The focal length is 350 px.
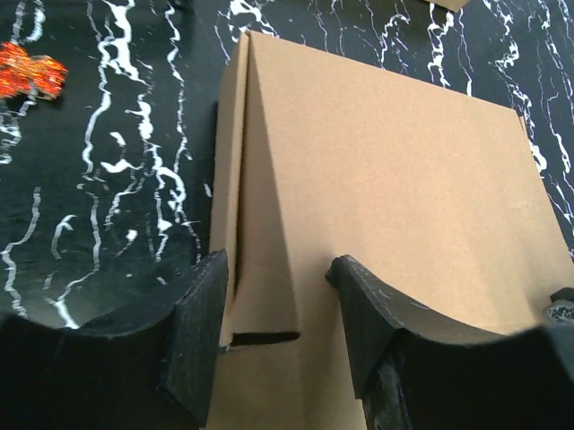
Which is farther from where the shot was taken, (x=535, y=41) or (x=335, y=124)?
(x=535, y=41)

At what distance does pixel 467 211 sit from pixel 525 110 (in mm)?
289

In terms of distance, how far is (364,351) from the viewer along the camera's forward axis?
10.1 centimetres

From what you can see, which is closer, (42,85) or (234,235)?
(234,235)

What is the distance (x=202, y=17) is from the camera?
285mm

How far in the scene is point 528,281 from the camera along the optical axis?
22.7 centimetres

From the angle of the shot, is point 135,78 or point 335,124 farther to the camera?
point 135,78

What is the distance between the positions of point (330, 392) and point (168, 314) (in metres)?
0.09

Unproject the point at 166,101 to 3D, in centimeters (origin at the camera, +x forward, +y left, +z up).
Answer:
(25.6, 9.0, 8.6)

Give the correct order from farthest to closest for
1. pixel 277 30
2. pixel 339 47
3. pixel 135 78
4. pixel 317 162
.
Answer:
pixel 339 47 → pixel 277 30 → pixel 135 78 → pixel 317 162

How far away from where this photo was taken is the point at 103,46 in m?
0.25

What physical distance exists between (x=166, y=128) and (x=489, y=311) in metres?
0.24

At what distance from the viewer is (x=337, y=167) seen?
19.0 cm

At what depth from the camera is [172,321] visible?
7.7 centimetres

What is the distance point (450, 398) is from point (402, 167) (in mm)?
175

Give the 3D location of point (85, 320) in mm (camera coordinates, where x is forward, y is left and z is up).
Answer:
(205, 120, -60)

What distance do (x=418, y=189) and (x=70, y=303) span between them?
8.57 inches

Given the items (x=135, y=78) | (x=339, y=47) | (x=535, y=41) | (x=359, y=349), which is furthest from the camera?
(x=535, y=41)

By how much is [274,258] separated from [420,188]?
0.347 feet

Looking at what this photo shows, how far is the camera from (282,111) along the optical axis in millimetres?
190

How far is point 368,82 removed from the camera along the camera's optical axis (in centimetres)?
23.4

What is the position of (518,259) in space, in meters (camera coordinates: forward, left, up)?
(0.231, -0.154, -0.027)

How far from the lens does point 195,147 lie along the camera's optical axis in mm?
256
